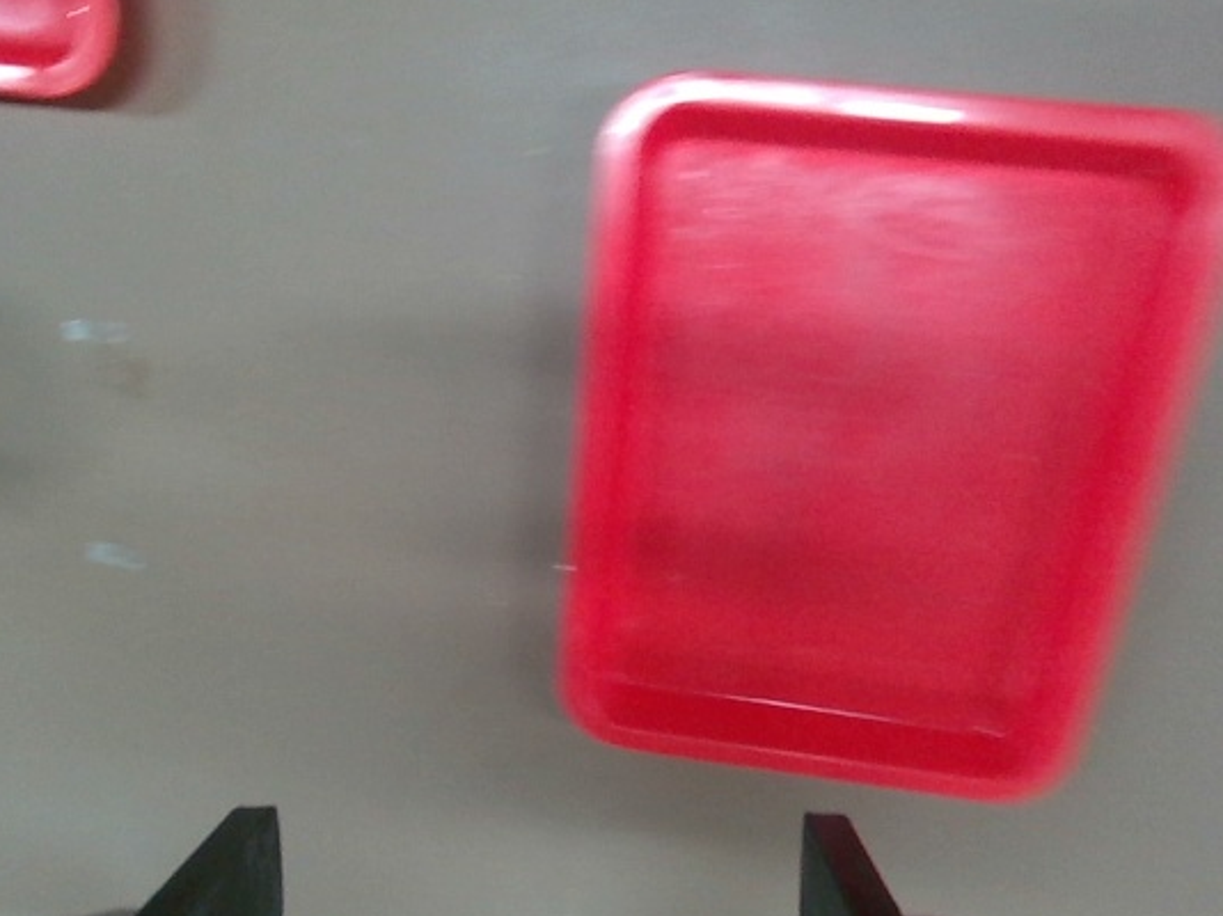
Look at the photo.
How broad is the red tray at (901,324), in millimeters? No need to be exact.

267

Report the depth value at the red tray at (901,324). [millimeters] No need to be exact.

417

